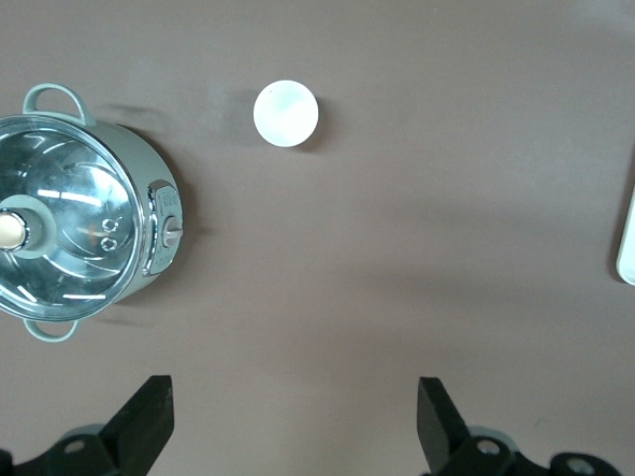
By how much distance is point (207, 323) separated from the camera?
639mm

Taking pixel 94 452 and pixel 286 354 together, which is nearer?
pixel 94 452

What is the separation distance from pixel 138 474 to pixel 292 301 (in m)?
0.51

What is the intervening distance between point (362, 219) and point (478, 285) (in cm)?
19.8

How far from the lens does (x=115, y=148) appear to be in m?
0.48

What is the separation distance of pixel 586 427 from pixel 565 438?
3.6 cm

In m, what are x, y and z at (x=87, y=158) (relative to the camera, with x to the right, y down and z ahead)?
(-0.283, -0.098, 0.513)

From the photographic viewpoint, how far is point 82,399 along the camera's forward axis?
671 mm

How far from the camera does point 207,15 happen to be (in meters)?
0.56

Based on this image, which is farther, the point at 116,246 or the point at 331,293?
the point at 331,293

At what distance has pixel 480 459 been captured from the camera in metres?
0.10

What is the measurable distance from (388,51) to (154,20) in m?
0.32

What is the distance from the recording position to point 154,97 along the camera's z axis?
58.2 cm

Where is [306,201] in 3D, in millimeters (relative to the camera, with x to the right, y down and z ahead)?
(-15, -52, 598)

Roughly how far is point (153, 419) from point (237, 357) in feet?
1.75

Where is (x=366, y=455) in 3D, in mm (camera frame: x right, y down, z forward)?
(80, 352, 667)

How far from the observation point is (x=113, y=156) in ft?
1.51

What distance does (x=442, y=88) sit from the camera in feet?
1.85

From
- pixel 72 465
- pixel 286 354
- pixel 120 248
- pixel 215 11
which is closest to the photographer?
pixel 72 465

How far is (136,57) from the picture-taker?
1.880ft

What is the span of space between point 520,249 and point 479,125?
0.19 meters

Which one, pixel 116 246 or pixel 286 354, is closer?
pixel 116 246

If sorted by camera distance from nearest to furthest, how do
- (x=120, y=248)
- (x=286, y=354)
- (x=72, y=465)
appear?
1. (x=72, y=465)
2. (x=120, y=248)
3. (x=286, y=354)
